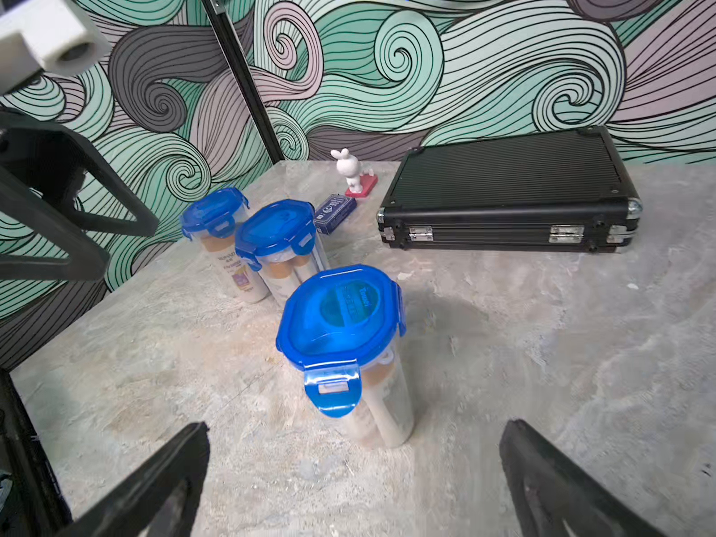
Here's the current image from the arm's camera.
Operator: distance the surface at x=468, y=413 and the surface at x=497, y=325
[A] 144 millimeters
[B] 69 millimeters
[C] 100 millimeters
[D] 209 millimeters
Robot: [C] 100 millimeters
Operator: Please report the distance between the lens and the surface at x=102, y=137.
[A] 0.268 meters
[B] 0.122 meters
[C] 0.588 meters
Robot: [C] 0.588 meters
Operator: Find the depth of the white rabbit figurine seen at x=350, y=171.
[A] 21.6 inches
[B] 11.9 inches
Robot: [A] 21.6 inches
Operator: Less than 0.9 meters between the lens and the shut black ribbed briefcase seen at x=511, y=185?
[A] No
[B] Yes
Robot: [B] Yes
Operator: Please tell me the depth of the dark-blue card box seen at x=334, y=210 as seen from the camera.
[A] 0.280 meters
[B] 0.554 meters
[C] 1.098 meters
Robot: [B] 0.554 meters
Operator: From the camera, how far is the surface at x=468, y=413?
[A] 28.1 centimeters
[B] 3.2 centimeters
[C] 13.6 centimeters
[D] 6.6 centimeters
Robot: [A] 28.1 centimeters
